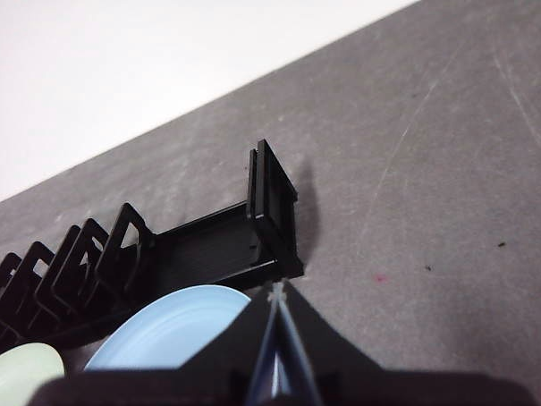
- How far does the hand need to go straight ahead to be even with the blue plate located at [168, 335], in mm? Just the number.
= 198
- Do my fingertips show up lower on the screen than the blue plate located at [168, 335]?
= No.
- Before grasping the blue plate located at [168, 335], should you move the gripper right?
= No.
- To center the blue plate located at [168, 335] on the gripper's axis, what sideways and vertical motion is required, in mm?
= 103 to the left and 173 down
